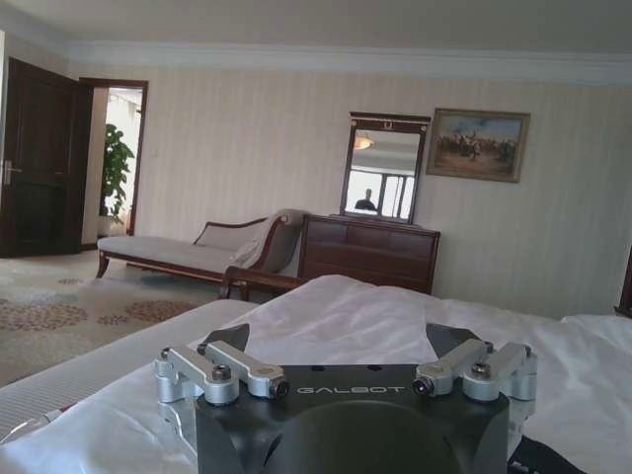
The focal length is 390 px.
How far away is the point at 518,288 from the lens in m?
3.380

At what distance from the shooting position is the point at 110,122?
464.0 cm

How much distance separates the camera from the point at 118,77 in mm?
4222

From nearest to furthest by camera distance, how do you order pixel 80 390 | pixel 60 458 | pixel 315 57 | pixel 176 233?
pixel 60 458, pixel 80 390, pixel 315 57, pixel 176 233

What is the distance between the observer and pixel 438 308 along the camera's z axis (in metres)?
1.444

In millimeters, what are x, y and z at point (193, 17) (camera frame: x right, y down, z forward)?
(-1075, -1955, 3374)

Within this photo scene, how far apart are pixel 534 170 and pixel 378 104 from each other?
4.848 ft

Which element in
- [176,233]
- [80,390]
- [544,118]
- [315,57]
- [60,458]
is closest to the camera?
[60,458]

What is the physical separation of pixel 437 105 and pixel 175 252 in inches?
105.36

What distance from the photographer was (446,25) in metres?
2.975

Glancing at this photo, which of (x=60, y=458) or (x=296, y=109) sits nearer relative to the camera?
(x=60, y=458)

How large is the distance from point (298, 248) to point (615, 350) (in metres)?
2.722

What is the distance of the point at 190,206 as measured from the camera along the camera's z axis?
4.101 metres

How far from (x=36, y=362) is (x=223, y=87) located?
3.017 m

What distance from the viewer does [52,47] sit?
4.107 m

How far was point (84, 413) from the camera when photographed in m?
0.464

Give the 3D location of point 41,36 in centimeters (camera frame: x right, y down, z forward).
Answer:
(-282.0, -211.3, 398.6)

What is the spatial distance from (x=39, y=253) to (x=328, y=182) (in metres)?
3.116

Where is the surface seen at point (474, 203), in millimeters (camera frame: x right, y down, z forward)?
(1396, -333, 3435)

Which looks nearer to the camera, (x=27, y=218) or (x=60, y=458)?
(x=60, y=458)

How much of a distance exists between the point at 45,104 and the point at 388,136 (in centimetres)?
348.3

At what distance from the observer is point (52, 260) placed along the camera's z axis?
13.017ft
